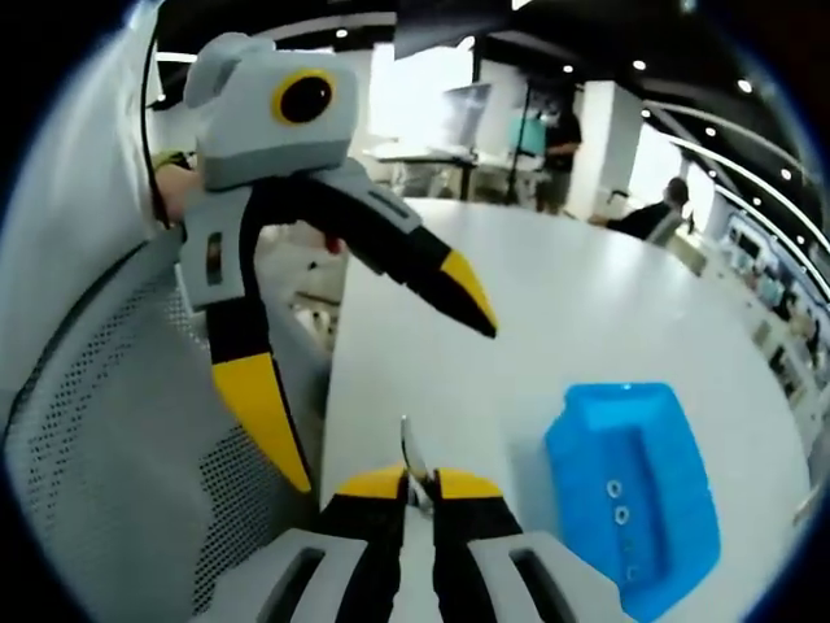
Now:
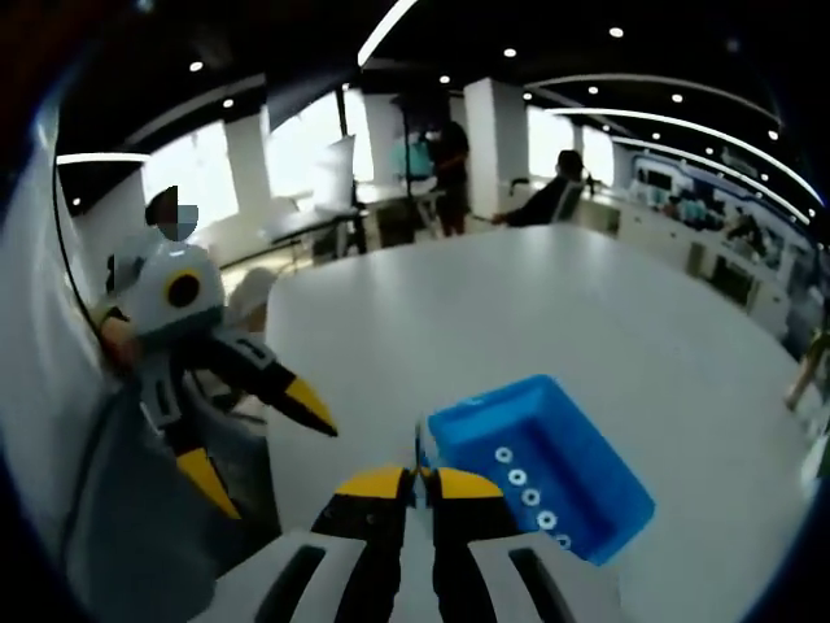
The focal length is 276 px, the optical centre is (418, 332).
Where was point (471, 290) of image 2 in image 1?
[582, 273]
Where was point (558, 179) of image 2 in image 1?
[662, 204]
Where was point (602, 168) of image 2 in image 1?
[699, 211]
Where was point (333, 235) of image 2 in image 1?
[428, 183]
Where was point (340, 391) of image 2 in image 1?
[436, 327]
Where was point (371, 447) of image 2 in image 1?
[467, 405]
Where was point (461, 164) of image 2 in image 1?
[570, 154]
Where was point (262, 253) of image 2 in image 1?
hidden
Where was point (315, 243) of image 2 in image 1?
[406, 186]
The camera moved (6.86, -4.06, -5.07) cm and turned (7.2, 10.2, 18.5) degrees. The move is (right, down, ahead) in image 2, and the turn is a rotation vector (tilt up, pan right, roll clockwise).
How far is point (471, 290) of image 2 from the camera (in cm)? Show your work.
In image 1: (582, 273)
Lens distortion: too large to triangulate
Depth ≈ 52.2 cm
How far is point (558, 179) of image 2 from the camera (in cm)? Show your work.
In image 1: (662, 204)
Lens distortion: too large to triangulate
Depth ≈ 138.3 cm
